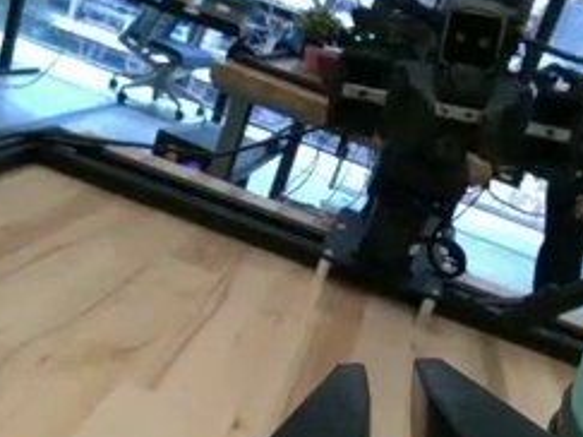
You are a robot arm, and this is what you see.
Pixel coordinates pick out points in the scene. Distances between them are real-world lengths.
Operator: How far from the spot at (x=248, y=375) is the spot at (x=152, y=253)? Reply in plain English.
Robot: The segment joining the spot at (x=152, y=253) and the spot at (x=248, y=375) has a length of 190 millimeters.
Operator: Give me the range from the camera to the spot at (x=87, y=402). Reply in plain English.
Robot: Seen from the camera, the spot at (x=87, y=402) lies at a depth of 429 millimeters.
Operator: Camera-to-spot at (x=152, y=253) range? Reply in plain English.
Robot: Measured from the camera, the spot at (x=152, y=253) is 667 millimeters away.
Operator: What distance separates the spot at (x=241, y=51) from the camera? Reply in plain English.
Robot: The range from the camera to the spot at (x=241, y=51) is 2335 millimeters.
